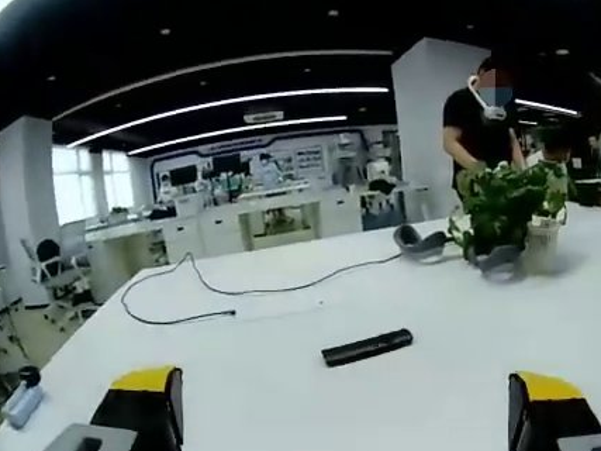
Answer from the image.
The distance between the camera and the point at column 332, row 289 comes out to 70.5 cm.
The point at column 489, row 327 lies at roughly 41.0 cm from the camera.
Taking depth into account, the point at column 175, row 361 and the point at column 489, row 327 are 56.0 cm apart.
